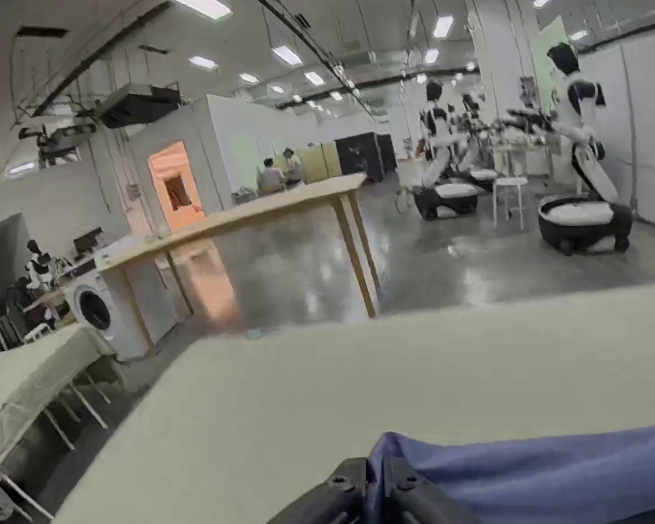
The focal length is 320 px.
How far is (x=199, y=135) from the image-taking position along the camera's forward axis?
20.560 feet

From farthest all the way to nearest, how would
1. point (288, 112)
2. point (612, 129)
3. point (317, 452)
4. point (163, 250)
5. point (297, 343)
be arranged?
1. point (288, 112)
2. point (612, 129)
3. point (163, 250)
4. point (297, 343)
5. point (317, 452)

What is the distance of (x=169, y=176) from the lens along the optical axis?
6.840 metres

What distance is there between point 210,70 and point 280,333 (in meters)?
8.539

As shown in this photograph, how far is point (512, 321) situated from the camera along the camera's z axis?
0.646 meters

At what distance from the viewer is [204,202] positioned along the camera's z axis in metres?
6.821

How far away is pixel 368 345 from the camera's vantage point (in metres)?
0.722

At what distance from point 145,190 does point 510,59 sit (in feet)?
25.548

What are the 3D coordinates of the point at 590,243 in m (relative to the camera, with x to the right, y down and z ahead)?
(1.766, -0.214, 1.706)

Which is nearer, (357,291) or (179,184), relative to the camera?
(357,291)

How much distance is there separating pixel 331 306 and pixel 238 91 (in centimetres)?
751.0

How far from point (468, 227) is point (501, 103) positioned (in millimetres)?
3128

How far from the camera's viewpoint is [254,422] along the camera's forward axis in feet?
1.855

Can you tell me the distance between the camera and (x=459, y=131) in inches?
122.41

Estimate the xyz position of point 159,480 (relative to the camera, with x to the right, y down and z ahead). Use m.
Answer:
(-0.339, 0.391, 0.463)

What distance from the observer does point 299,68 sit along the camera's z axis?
6.979m

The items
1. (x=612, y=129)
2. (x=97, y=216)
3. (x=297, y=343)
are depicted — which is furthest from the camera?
(x=97, y=216)

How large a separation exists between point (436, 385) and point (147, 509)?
0.588 meters

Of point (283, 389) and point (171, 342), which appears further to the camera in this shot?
point (171, 342)

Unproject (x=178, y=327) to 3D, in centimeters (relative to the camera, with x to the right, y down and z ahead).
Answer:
(-129.4, 50.9, 255.4)

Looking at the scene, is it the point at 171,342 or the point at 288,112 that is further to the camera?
the point at 288,112

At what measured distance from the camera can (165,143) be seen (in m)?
6.463

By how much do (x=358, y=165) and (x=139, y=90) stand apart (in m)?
5.036
